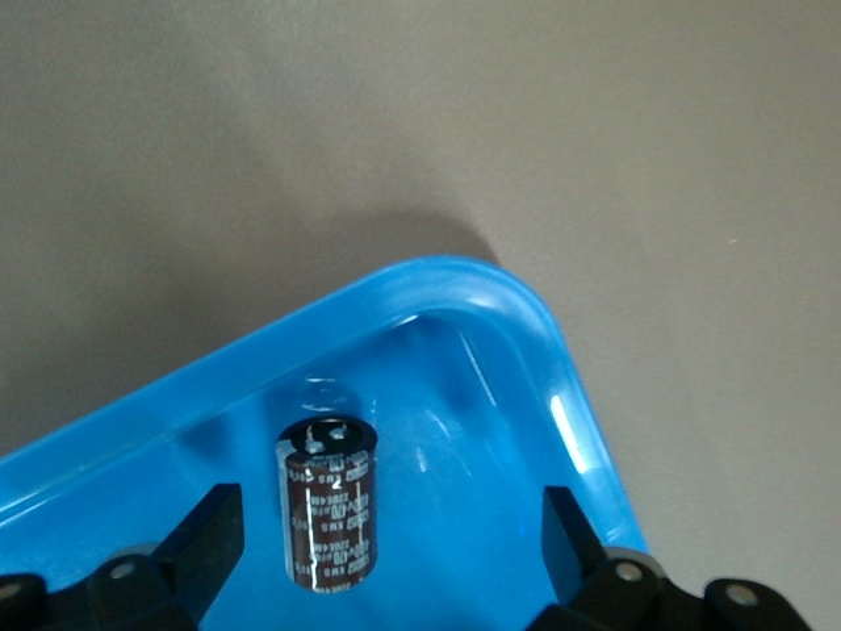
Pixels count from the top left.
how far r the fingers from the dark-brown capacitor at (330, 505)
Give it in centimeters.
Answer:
2.6 centimeters.
